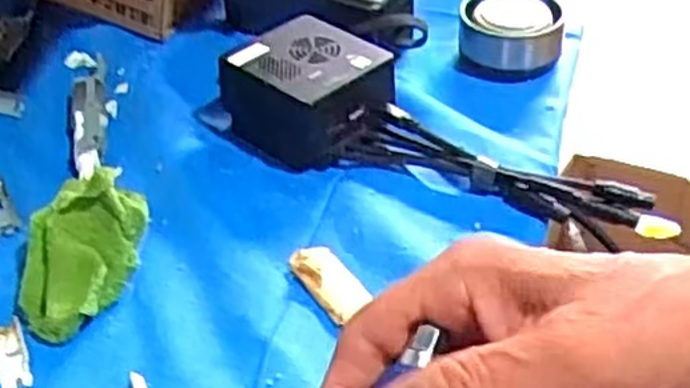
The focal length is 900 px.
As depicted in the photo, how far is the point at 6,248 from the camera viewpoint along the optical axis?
1.540ft

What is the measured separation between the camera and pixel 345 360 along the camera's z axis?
28.8cm

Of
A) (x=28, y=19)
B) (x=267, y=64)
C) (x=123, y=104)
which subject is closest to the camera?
(x=267, y=64)

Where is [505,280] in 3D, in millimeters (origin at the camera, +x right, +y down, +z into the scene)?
(49, 26, 274)

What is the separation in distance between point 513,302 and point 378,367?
0.049 metres

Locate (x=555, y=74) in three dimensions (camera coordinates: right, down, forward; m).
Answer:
(0.135, -0.077, 0.579)

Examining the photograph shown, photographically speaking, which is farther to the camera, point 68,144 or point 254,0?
point 254,0

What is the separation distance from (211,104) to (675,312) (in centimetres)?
35.7

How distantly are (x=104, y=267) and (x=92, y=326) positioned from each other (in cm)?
2.8

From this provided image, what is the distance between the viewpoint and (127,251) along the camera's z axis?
1.430 ft

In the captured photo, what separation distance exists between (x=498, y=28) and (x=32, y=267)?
325 mm

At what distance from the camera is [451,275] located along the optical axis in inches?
11.02

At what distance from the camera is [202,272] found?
1.479ft

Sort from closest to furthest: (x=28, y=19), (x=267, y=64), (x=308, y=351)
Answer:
(x=308, y=351), (x=267, y=64), (x=28, y=19)

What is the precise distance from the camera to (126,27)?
2.066 ft

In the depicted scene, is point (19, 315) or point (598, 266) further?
point (19, 315)

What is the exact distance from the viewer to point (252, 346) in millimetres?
411

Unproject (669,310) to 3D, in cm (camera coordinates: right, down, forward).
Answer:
(9.4, 3.4, 25.9)

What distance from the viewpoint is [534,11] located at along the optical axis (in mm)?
593

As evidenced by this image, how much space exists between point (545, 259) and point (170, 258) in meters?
0.236

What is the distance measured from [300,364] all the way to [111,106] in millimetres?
247

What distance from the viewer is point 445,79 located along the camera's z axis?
58.4 cm

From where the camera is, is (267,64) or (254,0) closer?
(267,64)
